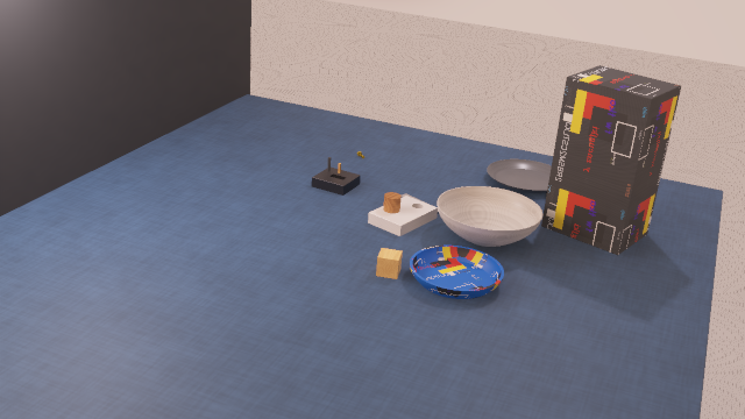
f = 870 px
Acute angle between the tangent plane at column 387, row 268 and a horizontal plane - 90 deg
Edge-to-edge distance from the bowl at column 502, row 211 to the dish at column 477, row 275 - 2 cm
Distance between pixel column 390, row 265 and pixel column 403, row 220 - 15 cm
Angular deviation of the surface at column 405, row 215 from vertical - 86 deg
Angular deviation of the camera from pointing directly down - 65 deg
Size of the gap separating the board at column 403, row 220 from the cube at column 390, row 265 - 10 cm
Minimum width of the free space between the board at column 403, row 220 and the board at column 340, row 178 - 9 cm
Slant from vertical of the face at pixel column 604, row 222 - 0 deg
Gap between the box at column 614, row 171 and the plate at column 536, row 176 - 5 cm
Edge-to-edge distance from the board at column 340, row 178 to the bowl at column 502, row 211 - 18 cm
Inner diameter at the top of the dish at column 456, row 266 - 12 cm
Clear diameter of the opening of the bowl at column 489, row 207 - 16 cm
